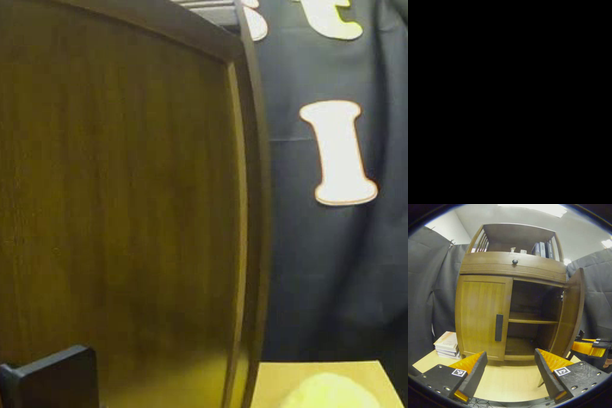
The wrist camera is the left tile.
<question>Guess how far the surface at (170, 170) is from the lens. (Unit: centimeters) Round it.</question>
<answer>22 cm</answer>
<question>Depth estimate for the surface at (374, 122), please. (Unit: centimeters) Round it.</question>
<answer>101 cm</answer>
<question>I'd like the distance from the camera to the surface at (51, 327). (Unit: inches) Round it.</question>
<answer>6 in</answer>
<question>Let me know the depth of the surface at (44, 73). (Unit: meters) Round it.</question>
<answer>0.14 m</answer>
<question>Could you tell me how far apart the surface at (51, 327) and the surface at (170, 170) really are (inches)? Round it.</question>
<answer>5 in</answer>
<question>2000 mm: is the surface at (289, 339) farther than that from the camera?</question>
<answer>Nope</answer>
